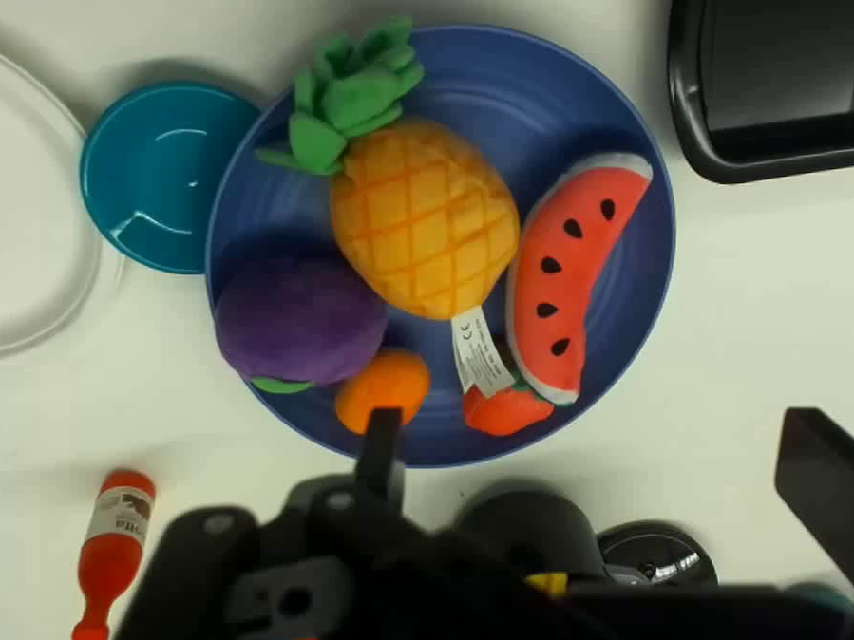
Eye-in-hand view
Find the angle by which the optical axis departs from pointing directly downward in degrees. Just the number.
28
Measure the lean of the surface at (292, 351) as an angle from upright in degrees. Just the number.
78
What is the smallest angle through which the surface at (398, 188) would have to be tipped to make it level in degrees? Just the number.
32
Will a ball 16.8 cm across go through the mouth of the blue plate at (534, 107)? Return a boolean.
True
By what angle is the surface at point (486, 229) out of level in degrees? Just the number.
30
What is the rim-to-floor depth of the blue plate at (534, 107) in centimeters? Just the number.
2.5
